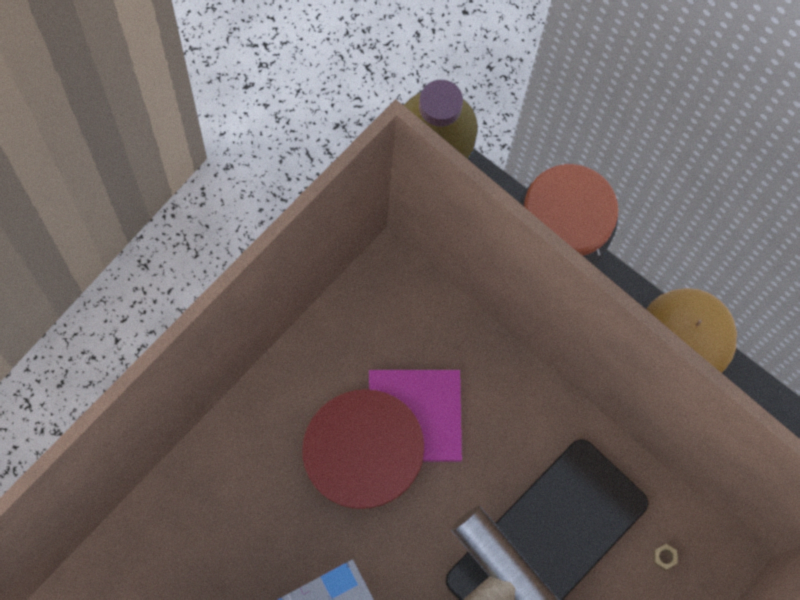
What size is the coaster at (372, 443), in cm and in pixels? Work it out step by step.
Actual size ≈ 9.0 cm
Edge pixels: (308, 476), (417, 422)
Apparent size = sqrt((417 - 308)^2 + (476 - 422)^2) = 122 px
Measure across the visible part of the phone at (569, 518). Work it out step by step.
Actual size ≈ 9.8 cm
Edge pixels: (528, 562), (617, 468)
Apparent size = sqrt((617 - 528)^2 + (562 - 468)^2) = 129 px
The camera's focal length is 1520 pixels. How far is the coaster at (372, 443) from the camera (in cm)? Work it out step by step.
Distance = focal length * actual size / apparent size = 1520 * 9.0 / 122 = 112.1 cm
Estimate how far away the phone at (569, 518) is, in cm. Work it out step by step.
Distance = focal length * actual size / apparent size = 1520 * 9.8 / 129 = 115.5 cm
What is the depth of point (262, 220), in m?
1.841
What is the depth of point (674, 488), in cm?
113.9
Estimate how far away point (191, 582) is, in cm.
110.5
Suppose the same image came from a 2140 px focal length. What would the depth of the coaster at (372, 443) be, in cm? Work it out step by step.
Distance = focal length * actual size / apparent size = 2140 * 9.0 / 122 = 157.9 cm
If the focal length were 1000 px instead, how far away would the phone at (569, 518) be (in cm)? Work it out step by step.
Distance = focal length * actual size / apparent size = 1000 * 9.8 / 129 = 76.0 cm
